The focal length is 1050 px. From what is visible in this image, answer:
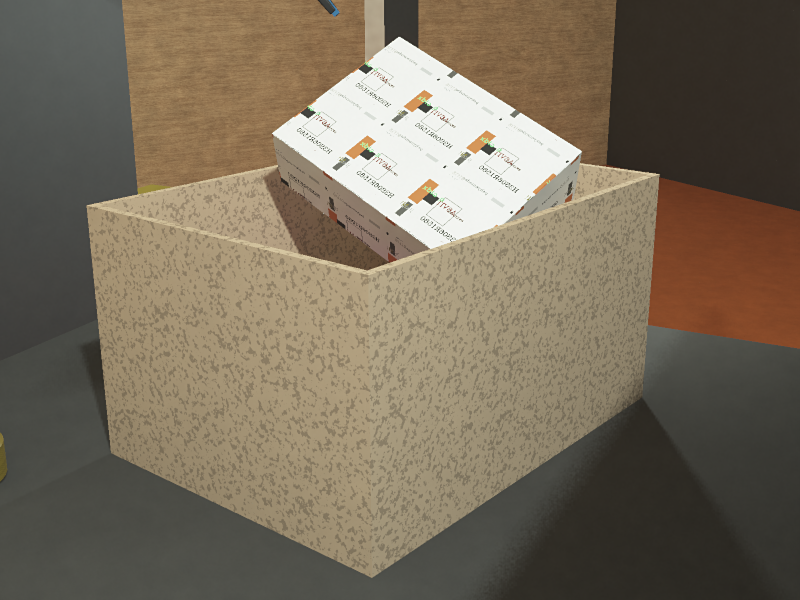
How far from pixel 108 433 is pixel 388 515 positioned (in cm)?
33.7

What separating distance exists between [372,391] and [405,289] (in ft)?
0.231

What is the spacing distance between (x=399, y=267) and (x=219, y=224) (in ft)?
1.022

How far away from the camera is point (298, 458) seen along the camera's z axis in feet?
2.463

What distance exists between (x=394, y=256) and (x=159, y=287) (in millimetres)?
195

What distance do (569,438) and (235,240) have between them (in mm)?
359

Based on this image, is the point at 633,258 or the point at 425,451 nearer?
the point at 425,451

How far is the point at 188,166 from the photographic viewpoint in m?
4.230

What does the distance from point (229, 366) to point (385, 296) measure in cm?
15.9

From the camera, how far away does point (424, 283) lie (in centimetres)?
71.0

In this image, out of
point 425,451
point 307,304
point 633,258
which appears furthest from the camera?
point 633,258

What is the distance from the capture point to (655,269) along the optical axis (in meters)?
3.657

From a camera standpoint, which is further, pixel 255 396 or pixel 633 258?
pixel 633 258

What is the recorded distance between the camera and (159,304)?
81.3 centimetres

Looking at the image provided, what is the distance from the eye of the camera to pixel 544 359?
0.858 meters

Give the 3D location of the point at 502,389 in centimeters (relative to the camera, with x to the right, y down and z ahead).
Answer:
(7.9, 6.9, 81.7)

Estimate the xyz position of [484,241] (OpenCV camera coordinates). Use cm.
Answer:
(6.1, -4.2, 75.6)

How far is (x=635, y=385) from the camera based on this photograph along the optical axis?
100.6cm

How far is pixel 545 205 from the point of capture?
0.881 metres

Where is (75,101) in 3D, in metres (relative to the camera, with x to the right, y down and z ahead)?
(-0.431, -0.264, 1.399)

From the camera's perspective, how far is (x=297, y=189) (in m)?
0.932

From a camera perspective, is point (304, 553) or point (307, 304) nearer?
point (307, 304)

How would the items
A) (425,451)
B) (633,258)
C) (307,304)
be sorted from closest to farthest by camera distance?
(307,304)
(425,451)
(633,258)
